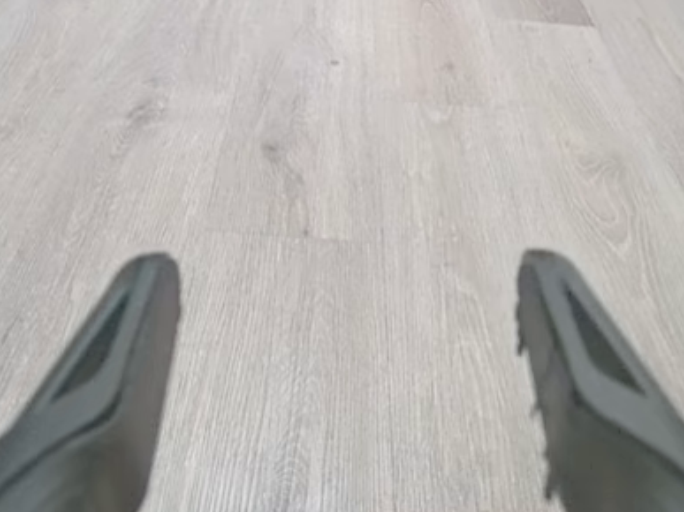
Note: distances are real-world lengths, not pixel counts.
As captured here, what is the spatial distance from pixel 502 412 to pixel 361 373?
0.406 feet

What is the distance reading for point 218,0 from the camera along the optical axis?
1334 mm

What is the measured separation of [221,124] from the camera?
41.42 inches

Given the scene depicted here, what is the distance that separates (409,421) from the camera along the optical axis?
723 mm

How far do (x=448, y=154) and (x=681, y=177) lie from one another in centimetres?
29.0

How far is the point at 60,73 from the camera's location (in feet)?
3.67

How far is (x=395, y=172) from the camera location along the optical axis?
1.00m

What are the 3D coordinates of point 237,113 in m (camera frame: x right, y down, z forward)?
(-0.132, -0.180, 1.075)

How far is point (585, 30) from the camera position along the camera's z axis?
53.93 inches

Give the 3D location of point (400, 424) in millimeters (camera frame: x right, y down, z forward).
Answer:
(47, 135, 719)

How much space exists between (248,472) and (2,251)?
0.35 meters

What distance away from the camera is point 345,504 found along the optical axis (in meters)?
0.66

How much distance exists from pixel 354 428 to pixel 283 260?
21.4 centimetres

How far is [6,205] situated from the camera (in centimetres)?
90.0

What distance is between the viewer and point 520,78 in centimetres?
121.8

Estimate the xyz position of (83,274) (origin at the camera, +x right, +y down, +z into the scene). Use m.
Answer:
(-0.243, 0.015, 0.826)
